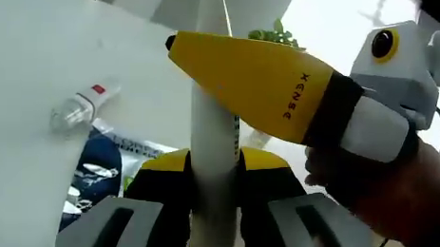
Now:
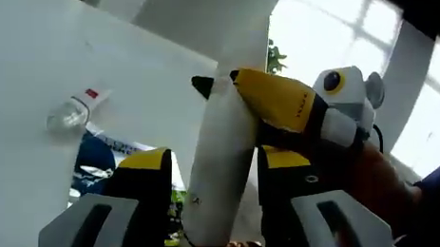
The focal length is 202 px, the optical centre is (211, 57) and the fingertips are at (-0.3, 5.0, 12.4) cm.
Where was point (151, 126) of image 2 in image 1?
[163, 124]
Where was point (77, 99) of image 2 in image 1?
[82, 95]
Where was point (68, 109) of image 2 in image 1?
[72, 106]
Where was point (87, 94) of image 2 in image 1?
[94, 90]
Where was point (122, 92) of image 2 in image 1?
[134, 89]
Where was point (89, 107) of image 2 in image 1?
[95, 103]
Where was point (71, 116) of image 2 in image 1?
[75, 113]
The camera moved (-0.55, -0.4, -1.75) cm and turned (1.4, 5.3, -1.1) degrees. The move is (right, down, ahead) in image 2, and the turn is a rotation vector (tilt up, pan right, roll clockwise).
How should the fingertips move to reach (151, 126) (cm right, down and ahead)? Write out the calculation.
Match in image 1: (163, 124)
Lens distortion: too large to triangulate
Depth ~ 27.8 cm
Right of the camera ~ -8.9 cm
Down from the camera ~ 10.2 cm
Offset = (right, down, depth) - fingertips = (-8.9, 10.2, 27.8) - (-0.3, 5.0, 12.4) = (-8.6, 5.2, 15.4) cm
Between the fingers? no
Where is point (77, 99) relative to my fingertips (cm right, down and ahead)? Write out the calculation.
Match in image 1: (82, 95)
Lens distortion: too large to triangulate
Depth ~ 18.1 cm
Right of the camera ~ -14.6 cm
Down from the camera ~ 4.5 cm
Offset = (right, down, depth) - fingertips = (-14.6, 4.5, 18.1) - (-0.3, 5.0, 12.4) = (-14.3, -0.5, 5.7) cm
Between the fingers? no
